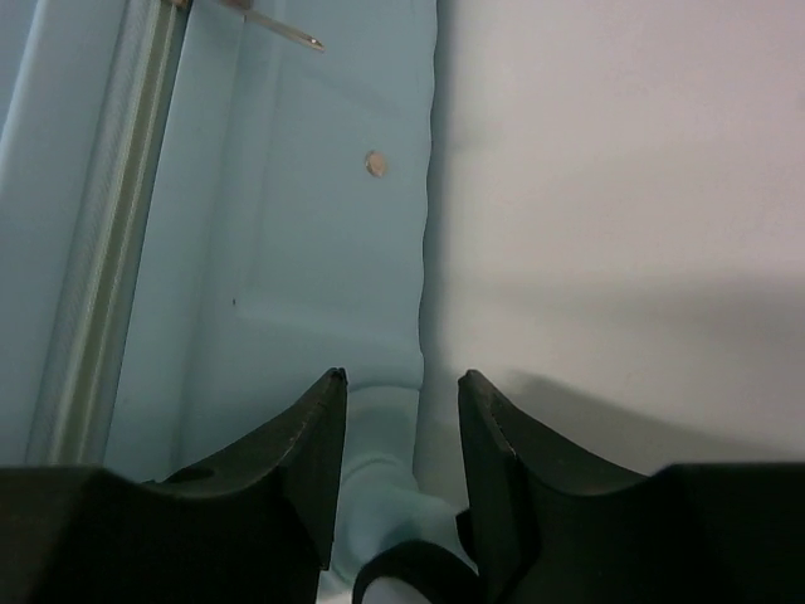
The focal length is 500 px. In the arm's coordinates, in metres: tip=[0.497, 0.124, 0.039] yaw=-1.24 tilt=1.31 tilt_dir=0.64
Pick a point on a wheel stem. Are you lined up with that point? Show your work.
Wheel stem: pixel (377, 480)
Going straight down, the gripper lands at: (498, 393)
Offset right in the image ≈ -0.018 m
Offset up in the image ≈ -0.029 m
Image right, in the arm's axes = (cos(yaw), sin(yaw)) = (cos(-1.24), sin(-1.24)) = (0.325, -0.946)
Image up, in the arm's axes = (-sin(yaw), cos(yaw)) = (0.946, 0.325)
Move = offset right * image right + offset up * image up = -0.018 * (0.325, -0.946) + (-0.029) * (0.946, 0.325) = (-0.033, 0.008) m
New position = tip + move = (0.497, 0.124) + (-0.033, 0.008) = (0.464, 0.132) m
Distance to move = sqrt((-0.033)^2 + 0.008^2) = 0.034 m
Lined up (within 0.02 m)? 0.034 >= 0.02, so no
